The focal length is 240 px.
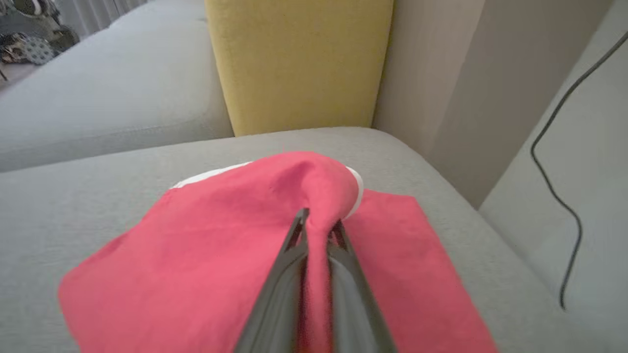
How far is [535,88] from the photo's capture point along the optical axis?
0.41 meters

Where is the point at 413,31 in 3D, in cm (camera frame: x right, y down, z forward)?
(15.6, -26.0, 37.4)

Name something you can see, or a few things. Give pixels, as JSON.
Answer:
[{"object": "black cable", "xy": [579, 222]}, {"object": "garment", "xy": [235, 245]}]

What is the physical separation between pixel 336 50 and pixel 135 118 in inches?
16.28

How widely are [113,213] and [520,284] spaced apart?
1.278 ft

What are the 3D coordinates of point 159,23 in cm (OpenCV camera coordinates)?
(-74.0, -82.3, 111.3)

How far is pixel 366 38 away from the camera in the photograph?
1.409 feet

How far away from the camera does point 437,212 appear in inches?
10.51

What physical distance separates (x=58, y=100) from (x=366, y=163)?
2.146 ft

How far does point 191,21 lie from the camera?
1165 mm

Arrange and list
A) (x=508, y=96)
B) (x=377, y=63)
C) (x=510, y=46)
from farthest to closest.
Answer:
1. (x=377, y=63)
2. (x=508, y=96)
3. (x=510, y=46)

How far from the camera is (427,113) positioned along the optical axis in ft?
1.27

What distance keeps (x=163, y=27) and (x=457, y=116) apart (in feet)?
4.15

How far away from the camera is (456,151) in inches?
17.93

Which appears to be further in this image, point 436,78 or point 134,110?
point 134,110

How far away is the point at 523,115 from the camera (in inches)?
17.47

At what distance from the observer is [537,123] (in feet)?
1.50

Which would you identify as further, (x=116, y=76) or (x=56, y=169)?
(x=116, y=76)
